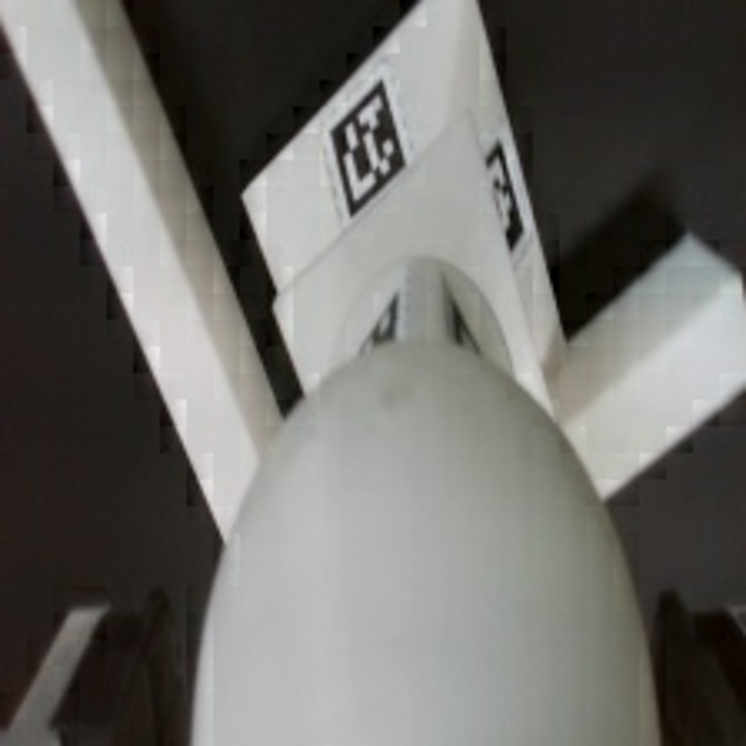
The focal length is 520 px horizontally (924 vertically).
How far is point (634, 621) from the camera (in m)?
0.063
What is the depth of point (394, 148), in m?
0.166
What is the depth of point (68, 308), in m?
0.199
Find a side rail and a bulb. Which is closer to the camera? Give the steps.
Side rail: pixel (134, 251), depth ≈ 16.2 cm
Bulb: pixel (417, 534), depth ≈ 5.4 cm
Depths: 5.4 < 16.2
Closer to the camera: bulb
